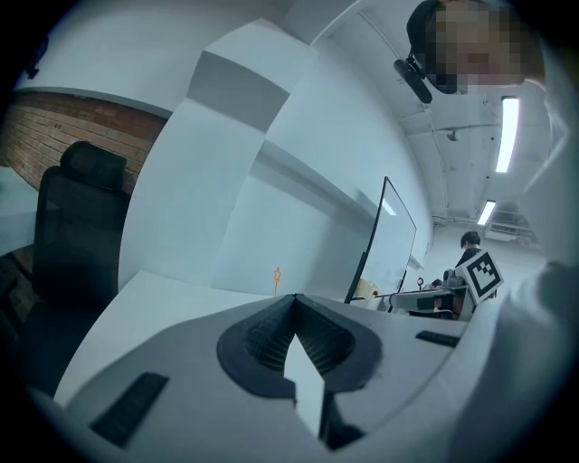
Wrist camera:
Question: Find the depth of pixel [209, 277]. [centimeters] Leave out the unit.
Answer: 50

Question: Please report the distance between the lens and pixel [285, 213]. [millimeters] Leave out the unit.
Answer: 823

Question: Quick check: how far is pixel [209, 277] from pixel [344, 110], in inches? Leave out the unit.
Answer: 53

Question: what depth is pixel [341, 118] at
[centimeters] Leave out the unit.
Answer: 79

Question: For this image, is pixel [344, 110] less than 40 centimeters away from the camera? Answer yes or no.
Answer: no

